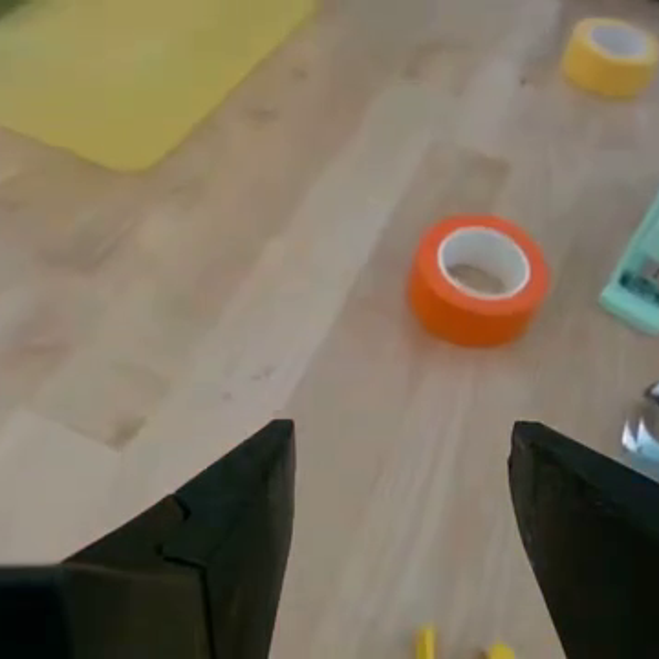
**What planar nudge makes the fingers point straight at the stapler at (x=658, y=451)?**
10.7cm right / 6.0cm down

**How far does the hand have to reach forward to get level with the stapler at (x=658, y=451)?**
roughly 9.6cm

